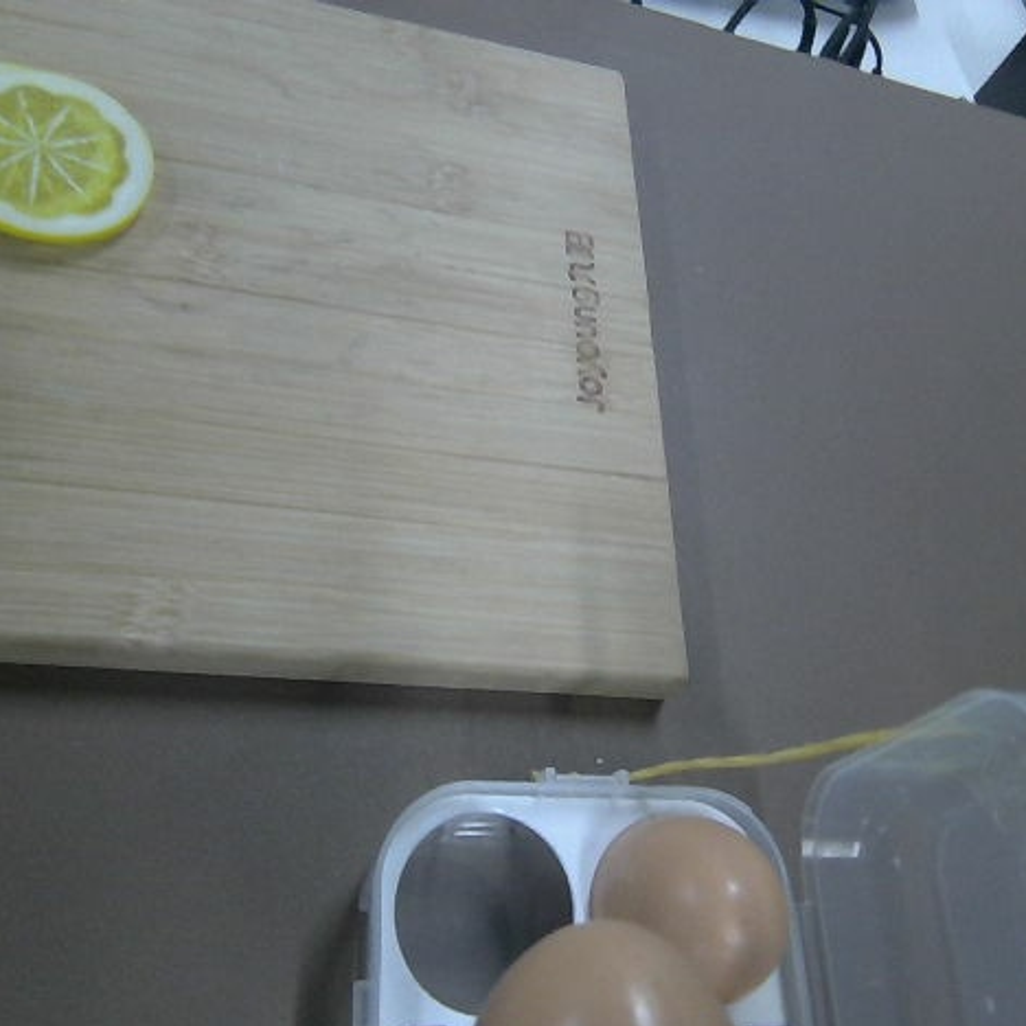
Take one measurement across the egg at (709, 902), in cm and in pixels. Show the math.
Physical size ≈ 4.4 cm
Edges: (615, 840), (785, 952)
Apparent size = √((785 − 615)² + (952 − 840)²) = 204 px
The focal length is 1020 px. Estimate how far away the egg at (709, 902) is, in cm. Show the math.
Distance from the camera = focal length × physical size / apparent size = 1020 × 4.4 / 204 = 22.0 cm
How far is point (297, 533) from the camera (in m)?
0.27
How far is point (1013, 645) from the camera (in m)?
0.35
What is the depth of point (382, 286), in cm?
31.3
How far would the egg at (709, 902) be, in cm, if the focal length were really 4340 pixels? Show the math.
Distance from the camera = focal length × physical size / apparent size = 4340 × 4.4 / 204 = 93.6 cm
